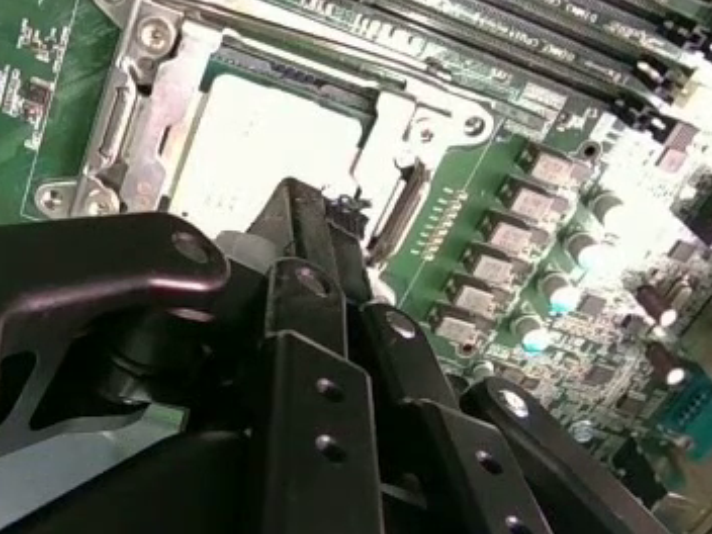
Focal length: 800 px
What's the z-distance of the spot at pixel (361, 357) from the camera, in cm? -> approx. 12.2 cm
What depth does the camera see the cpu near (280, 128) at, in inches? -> approx. 7.6 in
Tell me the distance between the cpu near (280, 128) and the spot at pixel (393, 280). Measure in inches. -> approx. 2.3 in
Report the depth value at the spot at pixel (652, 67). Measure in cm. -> approx. 19.9 cm
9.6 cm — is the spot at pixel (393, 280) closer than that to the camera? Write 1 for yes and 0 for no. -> 0
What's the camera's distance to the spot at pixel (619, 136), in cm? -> approx. 21.5 cm
